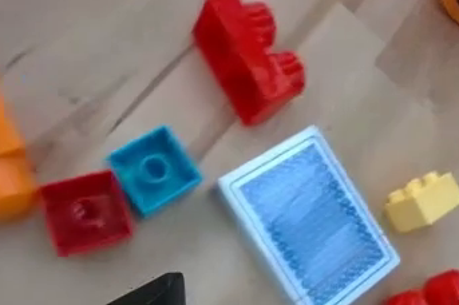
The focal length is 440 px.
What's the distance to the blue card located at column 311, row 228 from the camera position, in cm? 22.7
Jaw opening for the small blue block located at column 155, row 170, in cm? 3.3
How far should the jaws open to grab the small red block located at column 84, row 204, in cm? 3.3
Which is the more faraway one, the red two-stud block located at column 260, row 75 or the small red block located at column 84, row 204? red two-stud block
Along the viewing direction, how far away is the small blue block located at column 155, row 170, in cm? 20.5
